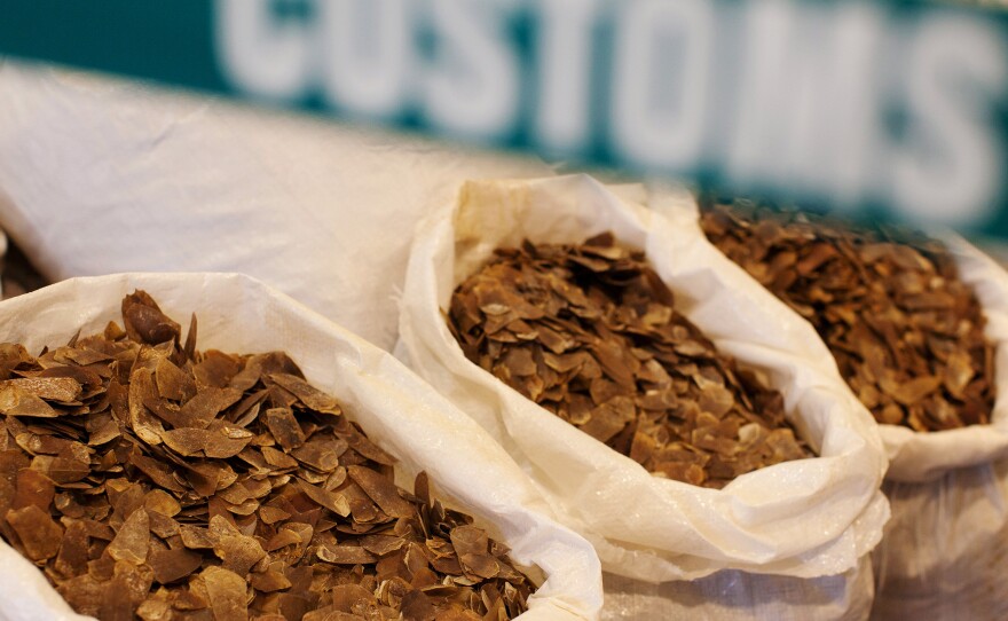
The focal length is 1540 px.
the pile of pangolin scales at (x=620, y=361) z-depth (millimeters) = 1325
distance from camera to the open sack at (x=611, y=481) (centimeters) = 120
